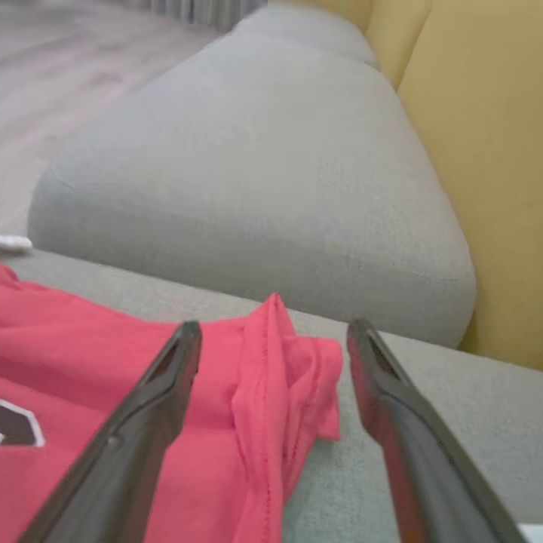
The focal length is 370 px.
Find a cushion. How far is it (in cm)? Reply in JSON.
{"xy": [246, 187], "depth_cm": 42.8}
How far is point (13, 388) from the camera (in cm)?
16.8
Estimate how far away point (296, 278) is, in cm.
41.2
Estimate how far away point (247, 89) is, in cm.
64.4
